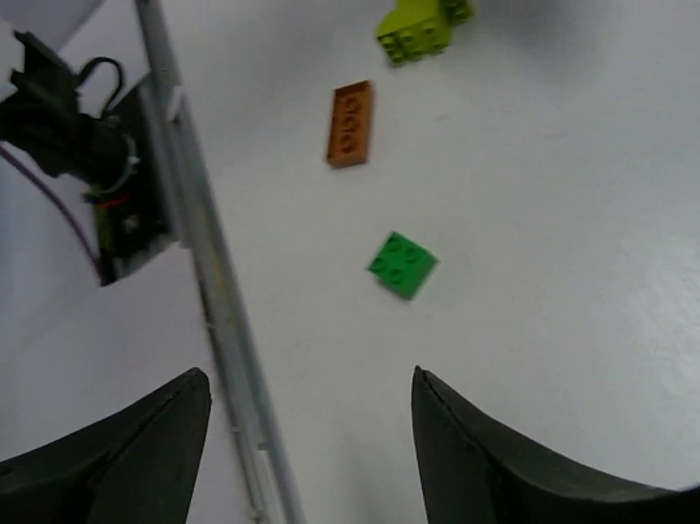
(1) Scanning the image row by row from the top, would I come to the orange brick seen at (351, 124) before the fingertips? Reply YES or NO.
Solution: YES
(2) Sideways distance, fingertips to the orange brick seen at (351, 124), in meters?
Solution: 0.019 m to the right
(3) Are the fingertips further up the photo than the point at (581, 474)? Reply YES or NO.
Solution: YES
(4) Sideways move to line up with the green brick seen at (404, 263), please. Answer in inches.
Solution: 2.0 in to the right
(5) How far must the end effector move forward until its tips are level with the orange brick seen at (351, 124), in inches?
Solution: 11.4 in
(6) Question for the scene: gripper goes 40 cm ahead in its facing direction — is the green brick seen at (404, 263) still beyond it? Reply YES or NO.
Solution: NO
